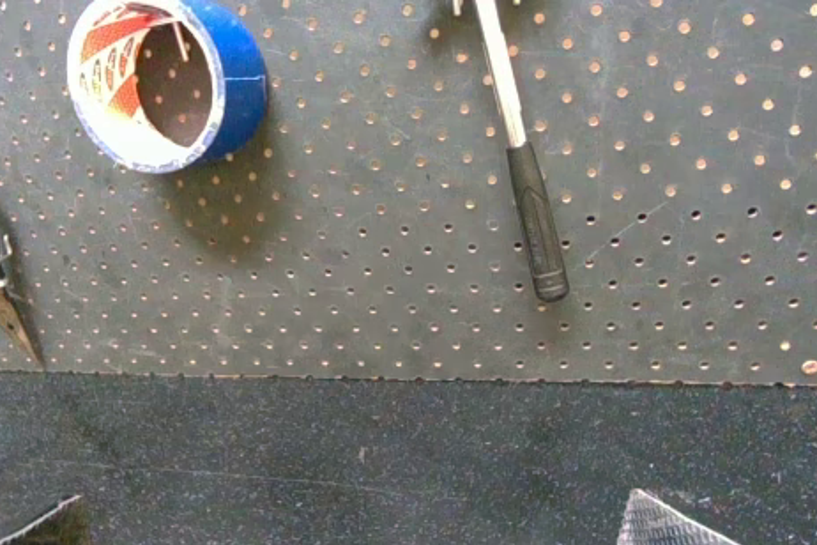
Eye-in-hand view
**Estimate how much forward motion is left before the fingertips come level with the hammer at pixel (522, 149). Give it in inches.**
approximately 9 in

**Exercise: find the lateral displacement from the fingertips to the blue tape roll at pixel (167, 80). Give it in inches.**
left by 5 in

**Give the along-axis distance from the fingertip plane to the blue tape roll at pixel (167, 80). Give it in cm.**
approximately 29 cm

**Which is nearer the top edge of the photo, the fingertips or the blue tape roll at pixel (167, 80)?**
the blue tape roll at pixel (167, 80)

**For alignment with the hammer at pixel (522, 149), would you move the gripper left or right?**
right

